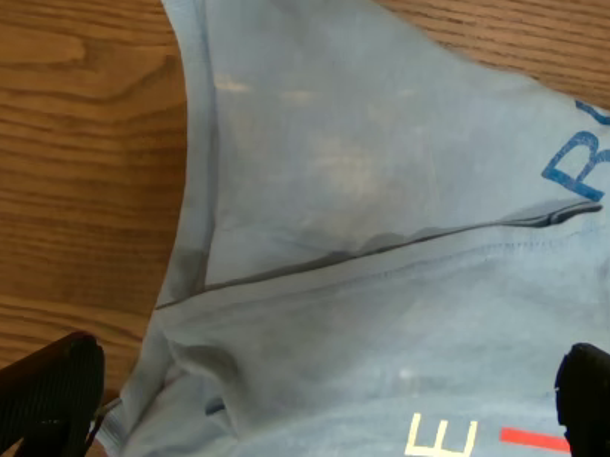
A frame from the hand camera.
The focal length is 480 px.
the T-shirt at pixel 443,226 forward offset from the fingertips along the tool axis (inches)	4.6
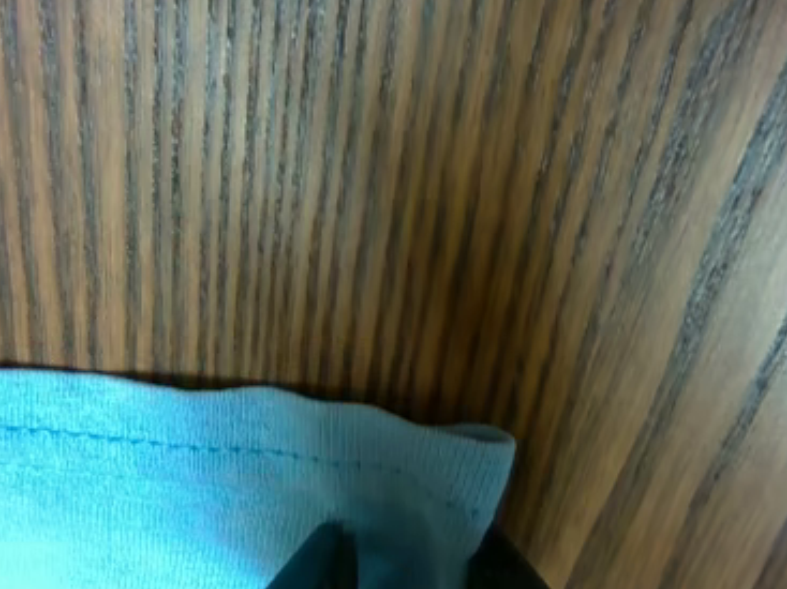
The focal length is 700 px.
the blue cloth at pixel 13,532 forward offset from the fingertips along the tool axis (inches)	0.3
